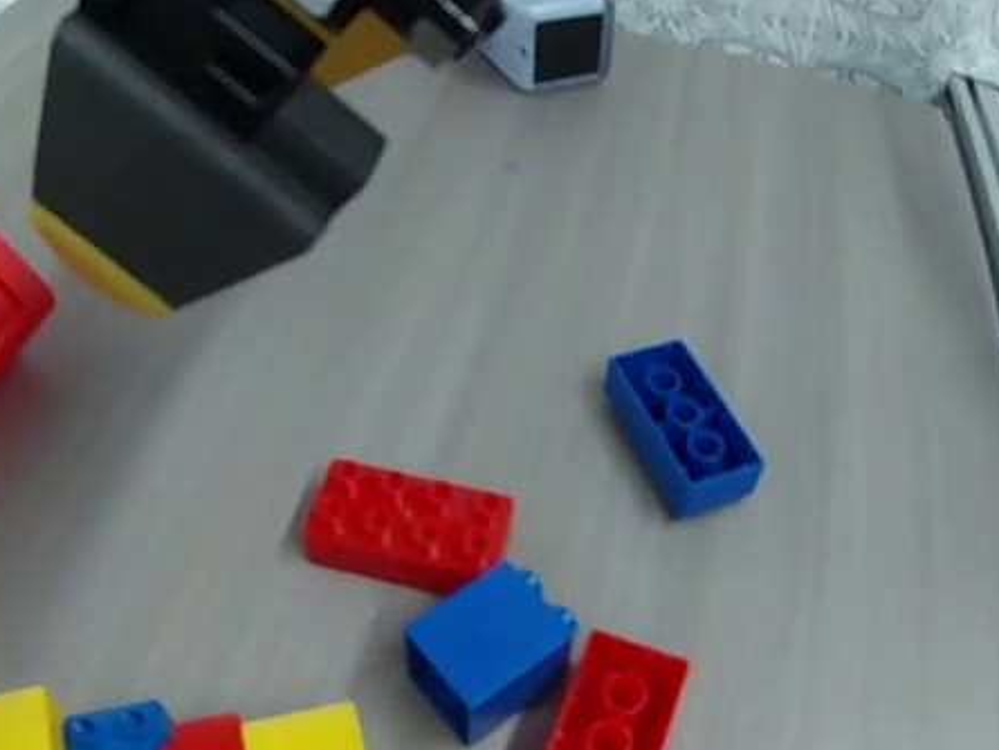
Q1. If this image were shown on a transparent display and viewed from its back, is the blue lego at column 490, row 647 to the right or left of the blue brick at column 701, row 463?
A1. Right.

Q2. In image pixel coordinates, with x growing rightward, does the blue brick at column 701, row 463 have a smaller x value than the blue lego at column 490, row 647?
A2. No.

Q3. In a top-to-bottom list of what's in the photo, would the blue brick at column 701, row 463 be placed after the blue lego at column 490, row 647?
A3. No.

